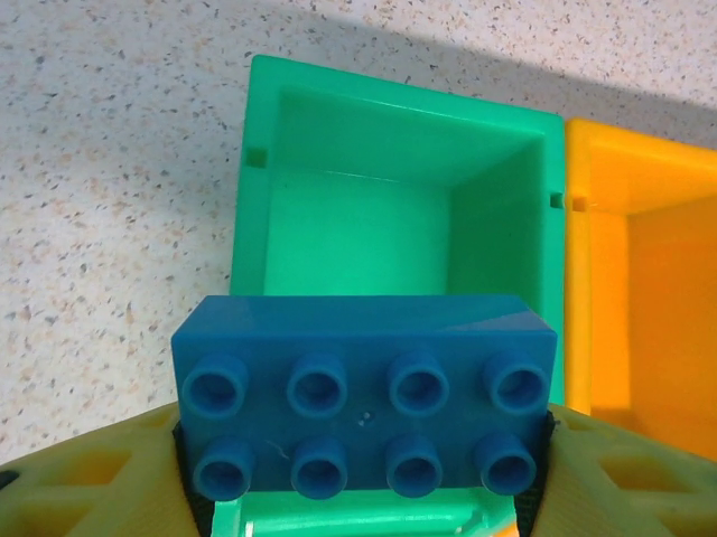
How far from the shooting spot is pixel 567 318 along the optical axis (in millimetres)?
163

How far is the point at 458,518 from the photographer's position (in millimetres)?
171

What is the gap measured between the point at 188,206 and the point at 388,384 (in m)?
0.16

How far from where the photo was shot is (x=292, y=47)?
226 millimetres

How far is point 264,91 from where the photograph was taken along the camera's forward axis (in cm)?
14.0

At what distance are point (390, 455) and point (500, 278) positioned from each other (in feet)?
0.43

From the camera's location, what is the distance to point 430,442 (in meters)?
0.08

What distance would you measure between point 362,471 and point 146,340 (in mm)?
150

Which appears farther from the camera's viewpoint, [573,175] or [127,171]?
[127,171]

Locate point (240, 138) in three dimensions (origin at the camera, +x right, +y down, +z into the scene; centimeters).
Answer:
(-5.8, -6.4, 21.5)

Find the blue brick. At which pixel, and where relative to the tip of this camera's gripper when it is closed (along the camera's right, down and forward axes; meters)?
(364, 337), offset (0.000, -0.023, -0.020)

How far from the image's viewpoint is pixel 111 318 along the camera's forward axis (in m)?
0.19

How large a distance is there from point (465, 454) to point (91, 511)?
60mm

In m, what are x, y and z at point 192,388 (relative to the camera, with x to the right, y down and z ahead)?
(-0.027, 0.020, 0.072)

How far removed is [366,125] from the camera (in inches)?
6.59

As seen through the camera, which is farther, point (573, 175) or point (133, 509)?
point (573, 175)

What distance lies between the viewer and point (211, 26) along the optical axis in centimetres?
21.6

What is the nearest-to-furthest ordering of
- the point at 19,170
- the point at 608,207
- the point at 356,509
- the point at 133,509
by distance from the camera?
the point at 133,509 < the point at 356,509 < the point at 19,170 < the point at 608,207
